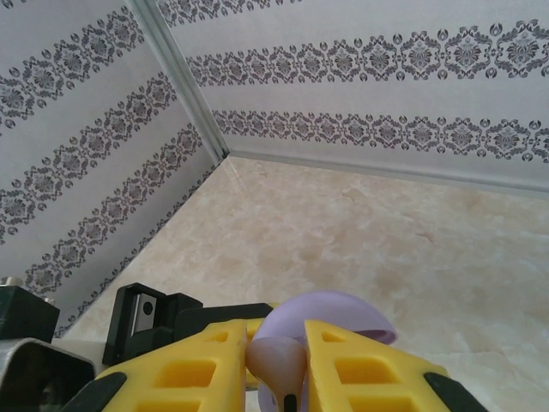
1. Roughly how far is the spot at pixel (228, 140) from the spot at pixel (139, 228) in the actual scene? No need to be exact.
~31 centimeters.
2. Along the viewing direction, how far away is the spot at pixel (492, 257)? No need to be exact.
~45 centimeters.
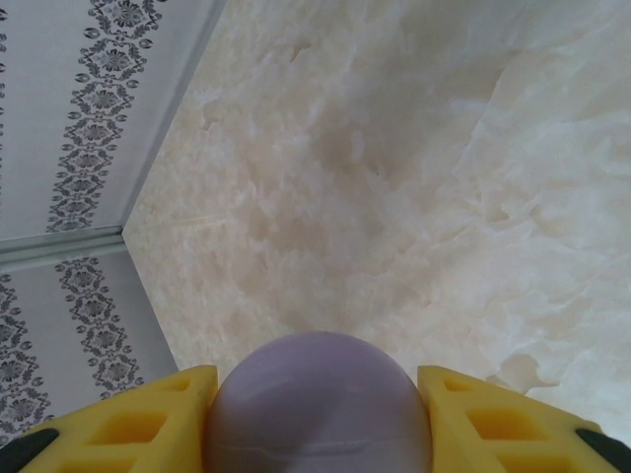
3. Roughly how far is the spot at pixel (513, 297) from the spot at pixel (138, 87) in the actual scene? No need to be exact.
~48 centimeters.
4. Along the viewing direction, how far away is the spot at pixel (513, 297)? No need to be exact.
~25 centimeters.
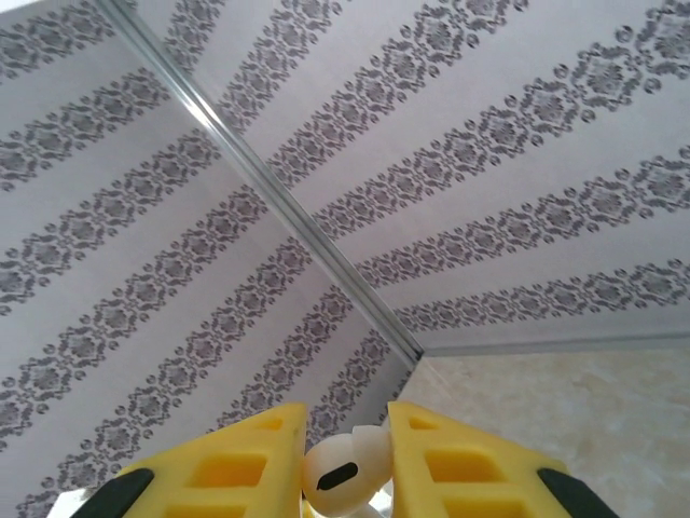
5. Roughly how far is the spot at pixel (435, 223) from the spot at pixel (355, 100) in the actual scene? No need to be exact.
~23 centimeters.
6. Along the viewing direction, how far away is the spot at pixel (355, 100)? No need to be exact.
~61 centimeters.
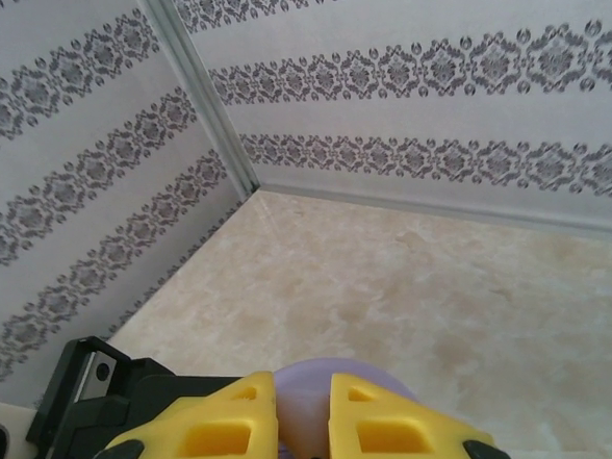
7. Roughly how far is the spot at pixel (551, 99) from the spot at pixel (553, 364) in the actual scene? No need to be exact.
~28 centimeters.
8. Along the viewing direction, how far away is the spot at pixel (368, 212)? No need to be exact.
~67 centimeters.
